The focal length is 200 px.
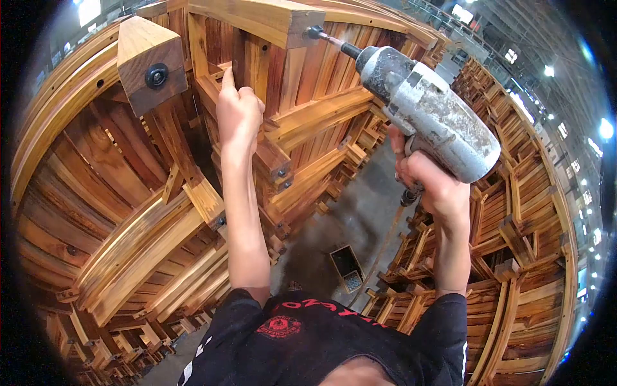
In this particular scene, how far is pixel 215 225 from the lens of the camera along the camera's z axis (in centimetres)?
29.4

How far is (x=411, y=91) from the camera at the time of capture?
11.0 cm

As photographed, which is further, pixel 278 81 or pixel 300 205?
pixel 300 205

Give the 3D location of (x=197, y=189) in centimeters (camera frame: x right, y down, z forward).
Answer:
(-19.7, 0.3, 29.5)

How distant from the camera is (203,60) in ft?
1.362

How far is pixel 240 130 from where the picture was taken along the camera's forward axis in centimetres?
20.9

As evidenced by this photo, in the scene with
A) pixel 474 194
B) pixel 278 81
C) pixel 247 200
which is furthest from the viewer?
pixel 474 194

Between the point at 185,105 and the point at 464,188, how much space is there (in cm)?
99.7

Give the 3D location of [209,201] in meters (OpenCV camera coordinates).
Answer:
(-0.170, 0.023, 0.289)

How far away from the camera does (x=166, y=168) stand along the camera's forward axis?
0.873 ft

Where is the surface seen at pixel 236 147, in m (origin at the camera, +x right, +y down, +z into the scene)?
(-0.089, -0.046, 0.210)

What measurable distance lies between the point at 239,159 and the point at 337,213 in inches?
62.21

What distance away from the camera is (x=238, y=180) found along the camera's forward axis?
0.228 meters

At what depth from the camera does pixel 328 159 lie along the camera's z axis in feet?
2.636

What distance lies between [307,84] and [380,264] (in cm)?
157.8

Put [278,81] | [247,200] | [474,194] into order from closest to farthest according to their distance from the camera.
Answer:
[247,200], [278,81], [474,194]

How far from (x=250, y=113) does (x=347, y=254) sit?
144.8 cm

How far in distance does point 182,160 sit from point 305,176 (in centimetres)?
52.0

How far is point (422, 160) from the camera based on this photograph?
14.3 cm

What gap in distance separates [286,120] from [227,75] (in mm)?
203

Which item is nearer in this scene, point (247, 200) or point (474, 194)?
point (247, 200)

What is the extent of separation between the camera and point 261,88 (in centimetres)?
26.3
